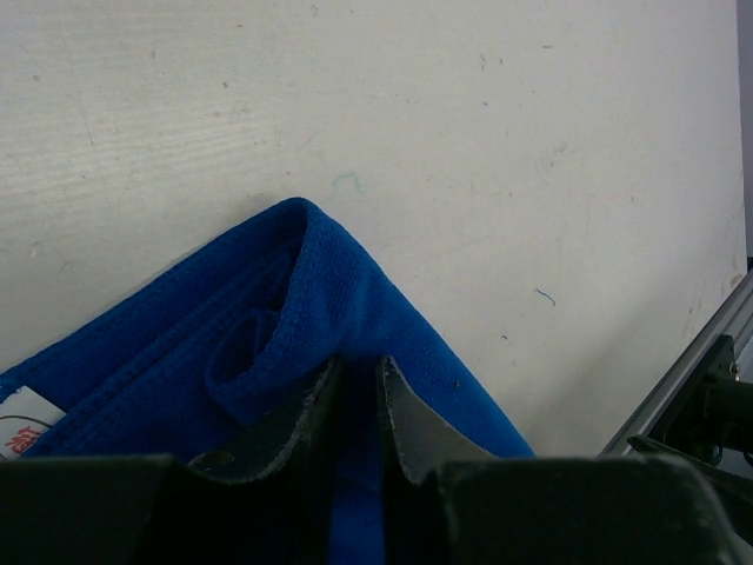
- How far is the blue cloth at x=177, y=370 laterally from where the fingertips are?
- 5.3 centimetres to the left
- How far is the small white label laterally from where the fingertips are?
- 8.3 centimetres to the left
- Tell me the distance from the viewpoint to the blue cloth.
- Approximately 13.4 centimetres
